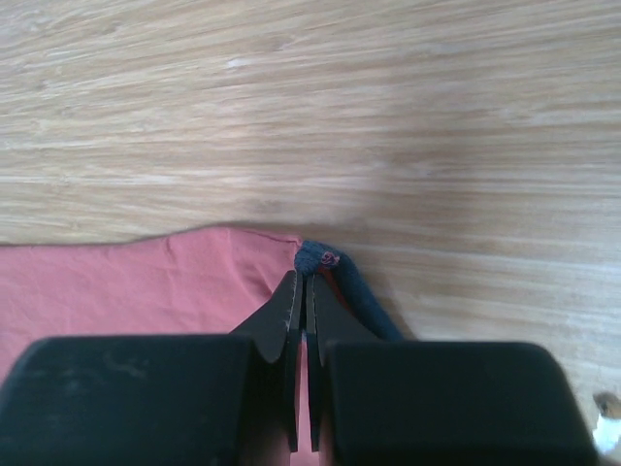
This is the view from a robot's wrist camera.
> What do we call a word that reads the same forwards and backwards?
A word that reads the same in both directions is called a palindrome.
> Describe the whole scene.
A black gripper reaches in from the bottom of the view, with its finger tips together at a dark blue piece of fabric. Pink cloth lies beside and beneath it on a light wood-grain surface. A small, partly visible object with brown and pale parts sits near the lower right corner.
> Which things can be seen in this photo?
A black gripper, a pink cloth, a dark blue piece of fabric and a wood-grain surface are in view.
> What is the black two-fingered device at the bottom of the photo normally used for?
Gripping and picking things up
> How far from the camera would you say the point near x=325, y=260 is, in cm? Roughly is fine. Leave out the unit.
15
> Work out how far the spot at x=366, y=93 is from the camera's viewpoint. (in cm) Roughly is fine. Leave out the unit.
14
